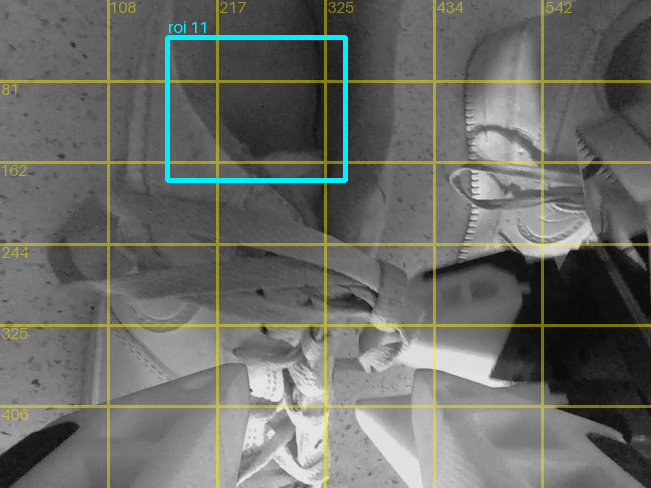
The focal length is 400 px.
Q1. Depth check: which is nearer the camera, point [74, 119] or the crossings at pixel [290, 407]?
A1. The crossings at pixel [290, 407]

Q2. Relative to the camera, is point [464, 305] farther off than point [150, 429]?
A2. Yes

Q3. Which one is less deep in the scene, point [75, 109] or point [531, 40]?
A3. Point [75, 109]

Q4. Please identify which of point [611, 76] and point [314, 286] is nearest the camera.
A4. Point [314, 286]

